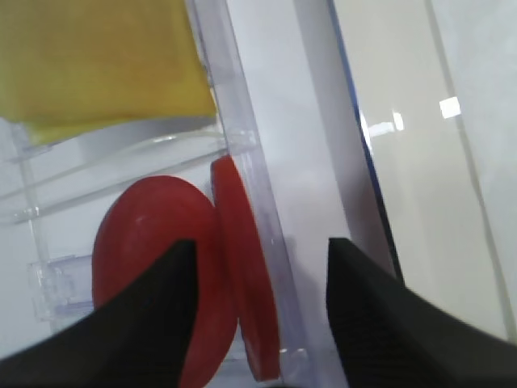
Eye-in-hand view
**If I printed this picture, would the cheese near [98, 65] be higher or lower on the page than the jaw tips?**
higher

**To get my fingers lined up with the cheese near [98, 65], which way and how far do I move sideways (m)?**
left 0.063 m

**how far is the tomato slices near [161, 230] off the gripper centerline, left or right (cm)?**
left 4.0 cm

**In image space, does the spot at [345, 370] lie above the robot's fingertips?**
no

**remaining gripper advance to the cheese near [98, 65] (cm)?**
5.7 cm

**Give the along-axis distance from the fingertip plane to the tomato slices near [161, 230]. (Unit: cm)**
3.8 cm

